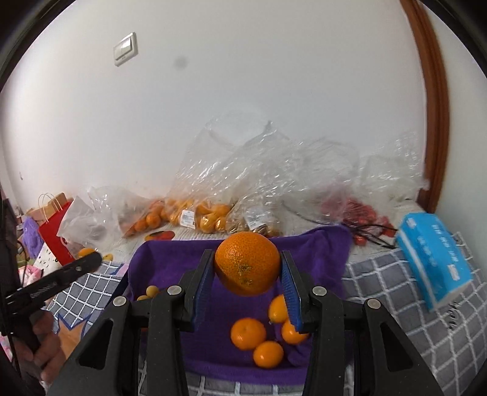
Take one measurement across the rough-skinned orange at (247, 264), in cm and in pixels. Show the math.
Real span ~ 3.9 cm
Edges: (247, 231), (247, 296)
Span in pixels = 296 - 231 = 65 px
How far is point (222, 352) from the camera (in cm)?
17.8
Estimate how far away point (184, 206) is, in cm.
42.8
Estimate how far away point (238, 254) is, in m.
0.103
